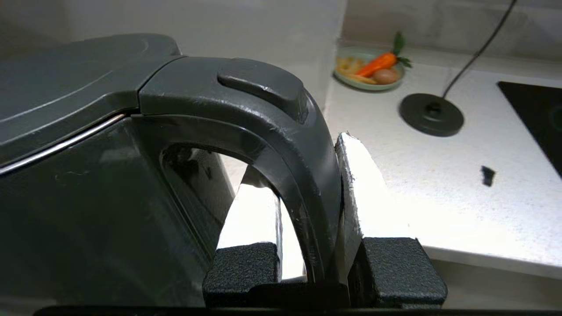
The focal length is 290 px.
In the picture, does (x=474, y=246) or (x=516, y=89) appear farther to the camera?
(x=516, y=89)

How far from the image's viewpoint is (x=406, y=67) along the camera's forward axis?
0.788m

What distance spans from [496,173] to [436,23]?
17.59 inches

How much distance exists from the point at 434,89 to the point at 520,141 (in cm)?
22.7

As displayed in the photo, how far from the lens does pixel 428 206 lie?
485 mm

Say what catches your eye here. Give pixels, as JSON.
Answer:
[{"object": "handle", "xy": [281, 145]}]

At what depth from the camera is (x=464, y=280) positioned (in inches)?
21.35

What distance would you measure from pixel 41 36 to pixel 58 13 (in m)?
0.068

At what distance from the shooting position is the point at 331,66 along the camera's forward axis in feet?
1.457

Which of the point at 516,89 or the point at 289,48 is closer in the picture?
the point at 289,48

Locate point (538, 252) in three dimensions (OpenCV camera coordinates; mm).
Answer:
(404, 138, 439)

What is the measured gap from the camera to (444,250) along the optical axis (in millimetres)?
440

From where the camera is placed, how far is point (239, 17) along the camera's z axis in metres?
0.410

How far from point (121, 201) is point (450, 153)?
623 millimetres

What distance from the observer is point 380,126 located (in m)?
0.623

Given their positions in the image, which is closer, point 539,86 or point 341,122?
point 341,122

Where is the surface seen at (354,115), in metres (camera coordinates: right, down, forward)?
(0.171, -0.107, 0.643)

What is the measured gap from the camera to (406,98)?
2.208ft
